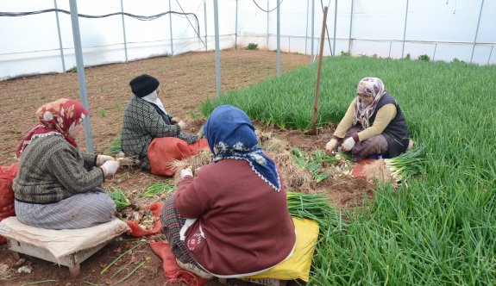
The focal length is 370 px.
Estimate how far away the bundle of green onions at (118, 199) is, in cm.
260.4
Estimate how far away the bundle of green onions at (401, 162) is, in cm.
280.9
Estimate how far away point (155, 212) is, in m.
2.289
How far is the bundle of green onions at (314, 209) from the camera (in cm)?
218.2
